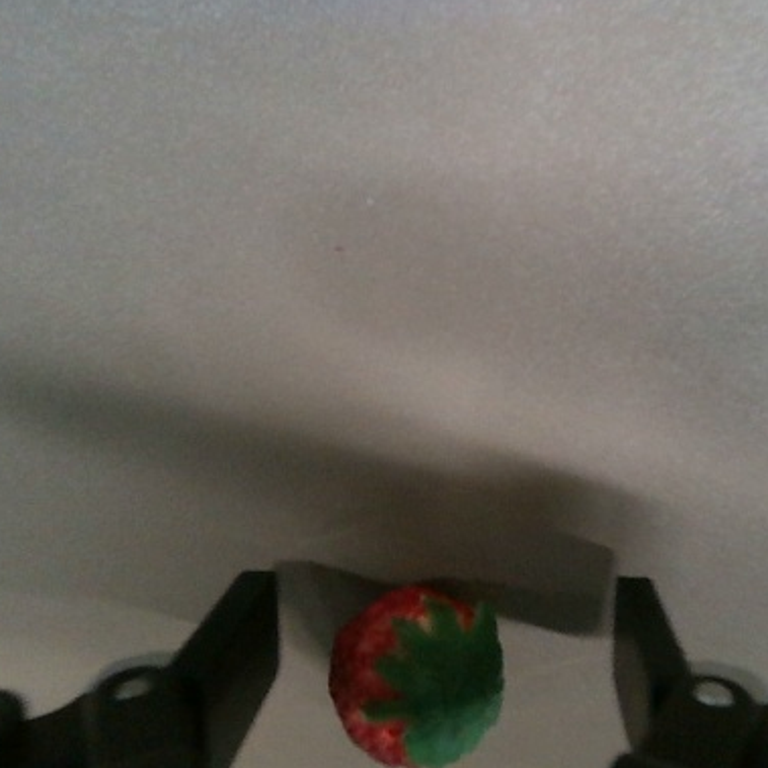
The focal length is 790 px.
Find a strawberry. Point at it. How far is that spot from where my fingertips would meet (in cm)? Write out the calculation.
Where the fingertips would meet: pixel (445, 638), depth ≈ 16.4 cm
Strawberry: pixel (418, 673), depth ≈ 14.1 cm
Forward = object depth - fingertip depth = 14.1 - 16.4 = -2.3 cm
Right of the fingertips ≈ -0.3 cm
Down from the fingertips ≈ -0.2 cm
Distance = √(forward² + right² + down²) = √((-2.3)² + (-0.3)² + (-0.2)²) = 2.3 cm
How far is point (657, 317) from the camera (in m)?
0.138
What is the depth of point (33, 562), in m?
0.153
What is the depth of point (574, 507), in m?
0.150
